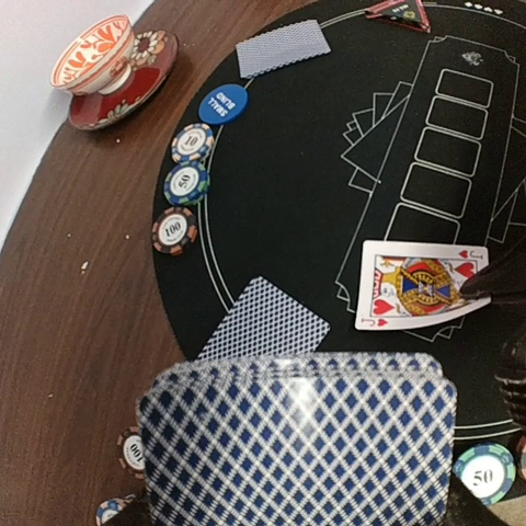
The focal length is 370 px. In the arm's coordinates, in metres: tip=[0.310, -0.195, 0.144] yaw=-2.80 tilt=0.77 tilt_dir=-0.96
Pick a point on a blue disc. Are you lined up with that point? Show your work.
Blue disc: at (225, 103)
Where the gripper would land if lowered straight down: (306, 465)
Gap right in the picture ≈ -0.107 m
Gap up in the picture ≈ 0.263 m
Picture right, in the arm's axes = (cos(yaw), sin(yaw)) = (cos(-2.80), sin(-2.80)) = (-0.942, -0.335)
Picture up, in the arm's axes = (-sin(yaw), cos(yaw)) = (0.335, -0.942)
Move = gap right · picture right + gap up · picture up = -0.107 · (-0.942, -0.335) + 0.263 · (0.335, -0.942) = (0.189, -0.212) m
Goal = tip + move = (0.310, -0.195) + (0.189, -0.212) = (0.499, -0.407) m
Distance to move = √(0.189² + (-0.212)²) = 0.284 m
Lined up (within 0.02 m)? 0.284 ≥ 0.02, so no
